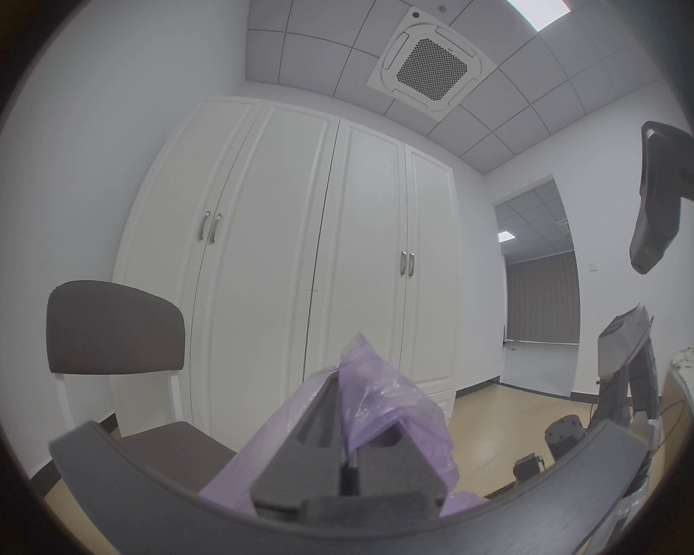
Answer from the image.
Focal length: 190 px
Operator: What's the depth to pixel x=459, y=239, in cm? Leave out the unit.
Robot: 95.7
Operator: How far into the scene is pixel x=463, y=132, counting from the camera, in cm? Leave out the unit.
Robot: 164.7
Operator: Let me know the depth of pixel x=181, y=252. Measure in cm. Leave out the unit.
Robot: 51.5
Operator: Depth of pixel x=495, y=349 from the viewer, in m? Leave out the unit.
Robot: 1.796
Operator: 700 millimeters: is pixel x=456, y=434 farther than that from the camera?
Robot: yep
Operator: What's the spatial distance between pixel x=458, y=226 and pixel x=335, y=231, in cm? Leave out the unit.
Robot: 75.1
